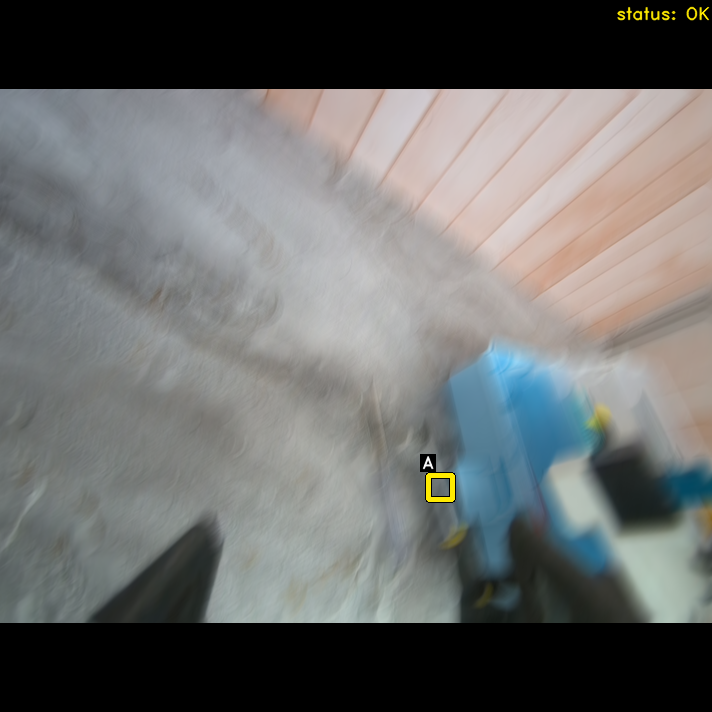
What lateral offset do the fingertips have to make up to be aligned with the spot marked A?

right 8.0 centimeters

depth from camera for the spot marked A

roughly 29.8 centimeters

